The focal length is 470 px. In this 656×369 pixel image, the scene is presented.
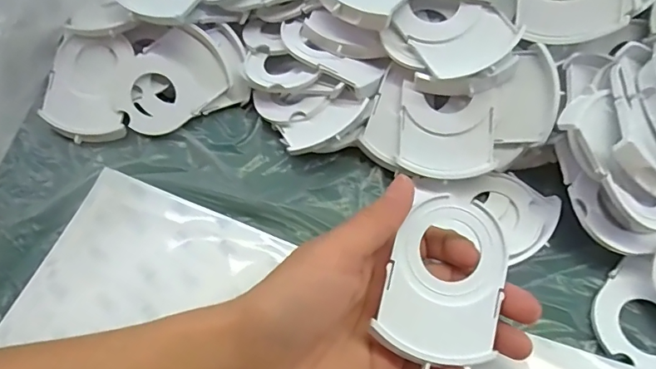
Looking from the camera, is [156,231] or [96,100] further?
[96,100]

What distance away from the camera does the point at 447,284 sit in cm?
22.1

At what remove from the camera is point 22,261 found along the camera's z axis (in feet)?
0.901

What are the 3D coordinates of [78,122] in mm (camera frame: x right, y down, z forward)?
(-170, -42, 312)

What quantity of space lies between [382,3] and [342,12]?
0.081 ft

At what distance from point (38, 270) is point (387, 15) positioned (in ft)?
0.836

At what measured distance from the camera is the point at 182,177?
0.996 feet

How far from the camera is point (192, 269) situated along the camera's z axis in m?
0.265

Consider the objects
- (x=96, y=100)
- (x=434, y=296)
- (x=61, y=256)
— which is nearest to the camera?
(x=434, y=296)

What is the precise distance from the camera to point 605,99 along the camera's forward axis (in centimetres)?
25.4

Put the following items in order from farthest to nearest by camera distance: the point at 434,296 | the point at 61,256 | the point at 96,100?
the point at 96,100 > the point at 61,256 > the point at 434,296

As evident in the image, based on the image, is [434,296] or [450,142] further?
[450,142]

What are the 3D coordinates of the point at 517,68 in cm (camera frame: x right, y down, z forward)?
(11.3, -6.9, 28.6)

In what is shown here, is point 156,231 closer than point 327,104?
Yes

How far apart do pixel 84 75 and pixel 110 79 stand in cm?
2.1

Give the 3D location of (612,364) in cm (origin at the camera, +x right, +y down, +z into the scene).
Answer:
(14.3, 9.1, 24.3)

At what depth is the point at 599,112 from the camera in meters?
0.254

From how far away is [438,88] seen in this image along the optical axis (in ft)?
0.912

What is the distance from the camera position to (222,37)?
0.323 meters

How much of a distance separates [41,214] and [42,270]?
0.120ft

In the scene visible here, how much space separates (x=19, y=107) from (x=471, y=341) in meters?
0.307

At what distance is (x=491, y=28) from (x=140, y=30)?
0.232m

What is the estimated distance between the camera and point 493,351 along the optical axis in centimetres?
21.5
